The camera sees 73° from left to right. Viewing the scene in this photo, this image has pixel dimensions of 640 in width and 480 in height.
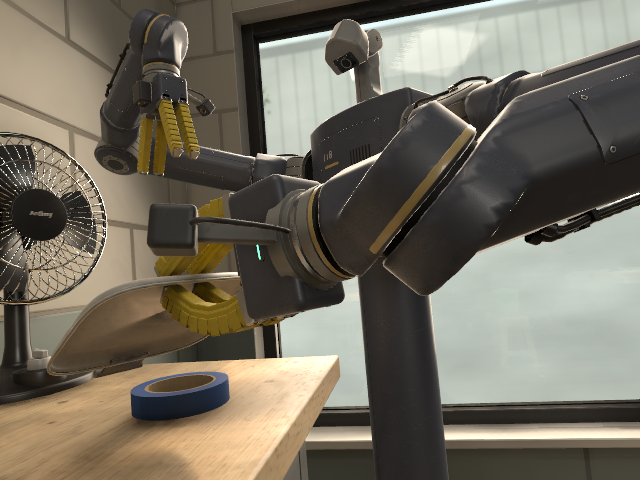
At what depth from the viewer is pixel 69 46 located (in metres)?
1.091

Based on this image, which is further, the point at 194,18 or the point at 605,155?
the point at 194,18

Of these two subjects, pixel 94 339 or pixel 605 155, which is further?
pixel 94 339

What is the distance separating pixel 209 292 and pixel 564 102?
0.290 metres

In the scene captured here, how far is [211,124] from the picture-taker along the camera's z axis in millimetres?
1626

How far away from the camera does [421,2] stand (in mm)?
1588

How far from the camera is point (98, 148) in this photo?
0.986 m

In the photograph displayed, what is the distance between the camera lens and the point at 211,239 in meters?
0.238

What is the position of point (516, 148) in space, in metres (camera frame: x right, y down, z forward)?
(0.095, -0.044, 0.208)

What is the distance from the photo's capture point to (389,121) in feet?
2.642

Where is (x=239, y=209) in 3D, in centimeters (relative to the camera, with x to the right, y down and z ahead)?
(-5.5, -2.1, 29.4)

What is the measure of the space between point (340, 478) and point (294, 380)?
3.538 feet

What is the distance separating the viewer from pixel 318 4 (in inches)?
64.12

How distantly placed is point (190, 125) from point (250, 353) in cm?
100.9

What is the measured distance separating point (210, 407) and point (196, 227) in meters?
0.328

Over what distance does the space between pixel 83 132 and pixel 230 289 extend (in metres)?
0.914

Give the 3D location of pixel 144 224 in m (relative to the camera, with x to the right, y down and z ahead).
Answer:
(-0.547, -0.048, 1.340)

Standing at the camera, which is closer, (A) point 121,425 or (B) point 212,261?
(B) point 212,261

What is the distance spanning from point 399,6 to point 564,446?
158.9 centimetres

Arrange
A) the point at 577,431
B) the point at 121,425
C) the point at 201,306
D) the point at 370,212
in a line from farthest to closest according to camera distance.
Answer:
the point at 577,431
the point at 121,425
the point at 201,306
the point at 370,212

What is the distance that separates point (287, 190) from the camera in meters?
0.280

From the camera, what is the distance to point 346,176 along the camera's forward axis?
23.9cm

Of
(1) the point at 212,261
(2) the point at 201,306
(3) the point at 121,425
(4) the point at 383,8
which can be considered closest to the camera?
(2) the point at 201,306
